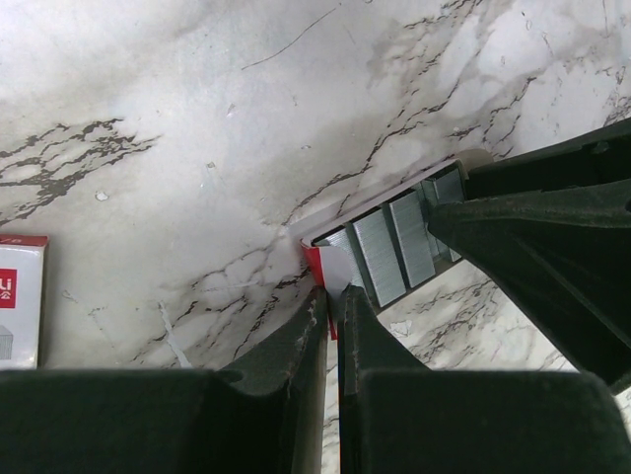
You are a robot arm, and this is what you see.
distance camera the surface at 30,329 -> approximately 0.113 m
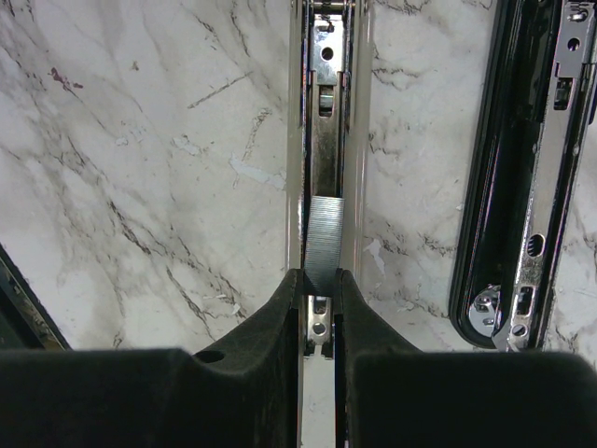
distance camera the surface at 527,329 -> approximately 0.157 m
